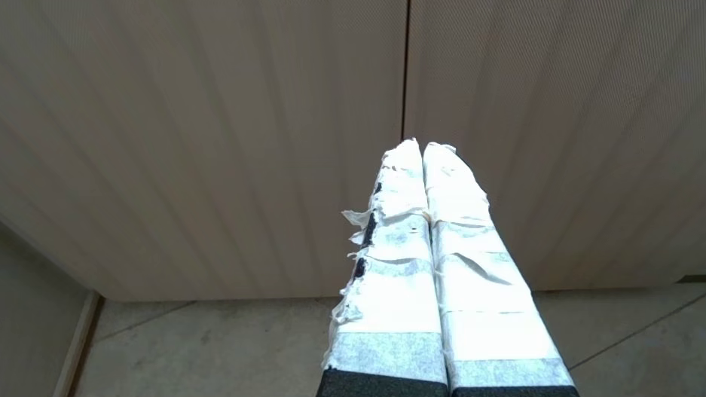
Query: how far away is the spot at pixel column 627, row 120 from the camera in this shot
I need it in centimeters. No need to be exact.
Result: 40cm
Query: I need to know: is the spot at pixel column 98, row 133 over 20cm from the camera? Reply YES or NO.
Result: YES
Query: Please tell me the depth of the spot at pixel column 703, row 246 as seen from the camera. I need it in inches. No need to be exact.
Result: 24in
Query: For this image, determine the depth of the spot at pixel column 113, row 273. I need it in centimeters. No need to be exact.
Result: 65cm
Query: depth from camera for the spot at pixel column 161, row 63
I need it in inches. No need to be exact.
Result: 14in
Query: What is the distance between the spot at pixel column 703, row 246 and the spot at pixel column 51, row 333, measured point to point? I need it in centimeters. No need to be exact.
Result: 87cm
